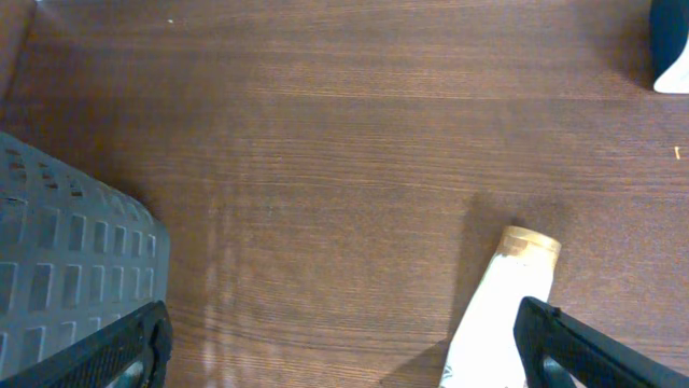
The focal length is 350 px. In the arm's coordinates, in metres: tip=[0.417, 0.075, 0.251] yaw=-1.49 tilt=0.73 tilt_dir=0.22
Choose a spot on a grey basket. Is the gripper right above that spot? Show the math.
Grey basket: pixel (84, 241)
Spot straight below the gripper: (377, 298)
Gap right in the image ~ -0.201 m
Gap up in the image ~ 0.038 m
Image right, in the arm's axes = (cos(yaw), sin(yaw)) = (cos(-1.49), sin(-1.49)) = (0.081, -0.997)
Image up, in the arm's axes = (-sin(yaw), cos(yaw)) = (0.997, 0.081)
Move = gap right * image right + gap up * image up = -0.201 * (0.081, -0.997) + 0.038 * (0.997, 0.081) = (0.022, 0.203) m
Target = tip + move = (0.417, 0.075) + (0.022, 0.203) = (0.439, 0.278) m
Distance to move = sqrt(0.022**2 + 0.203**2) = 0.204 m
Lined up (within 0.02 m)? 0.204 >= 0.02, so no
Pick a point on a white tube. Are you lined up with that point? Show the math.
White tube: pixel (484, 361)
Spot straight below the gripper: (377, 298)
Gap right in the image ~ 0.092 m
Gap up in the image ~ -0.052 m
Image right, in the arm's axes = (cos(yaw), sin(yaw)) = (cos(-1.49), sin(-1.49)) = (0.081, -0.997)
Image up, in the arm's axes = (-sin(yaw), cos(yaw)) = (0.997, 0.081)
Move = gap right * image right + gap up * image up = 0.092 * (0.081, -0.997) + (-0.052) * (0.997, 0.081) = (-0.044, -0.096) m
Target = tip + move = (0.417, 0.075) + (-0.044, -0.096) = (0.373, -0.021) m
Distance to move = sqrt((-0.044)**2 + (-0.096)**2) = 0.106 m
Lined up (within 0.02 m)? 0.106 >= 0.02, so no
